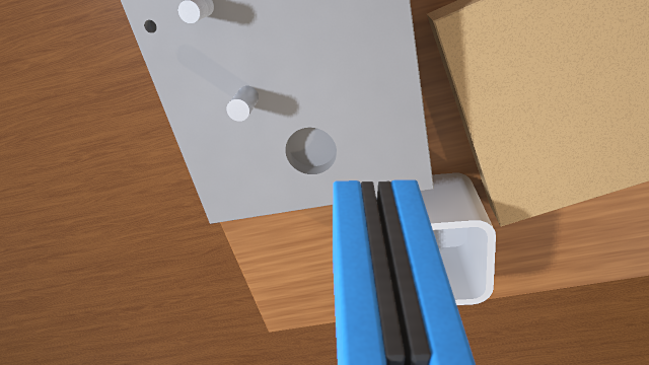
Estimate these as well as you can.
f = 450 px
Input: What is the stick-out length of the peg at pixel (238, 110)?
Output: about 22 mm
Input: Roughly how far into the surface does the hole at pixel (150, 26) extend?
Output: about 7 mm
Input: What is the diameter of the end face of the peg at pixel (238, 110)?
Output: about 11 mm
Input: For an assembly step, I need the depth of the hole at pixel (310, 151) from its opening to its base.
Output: about 10 mm
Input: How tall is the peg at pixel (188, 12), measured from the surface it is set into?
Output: about 21 mm
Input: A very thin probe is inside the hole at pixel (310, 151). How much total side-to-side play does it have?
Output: about 27 mm
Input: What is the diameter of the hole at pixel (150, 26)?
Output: about 6 mm
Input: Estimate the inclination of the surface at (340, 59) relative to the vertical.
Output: about 90 deg
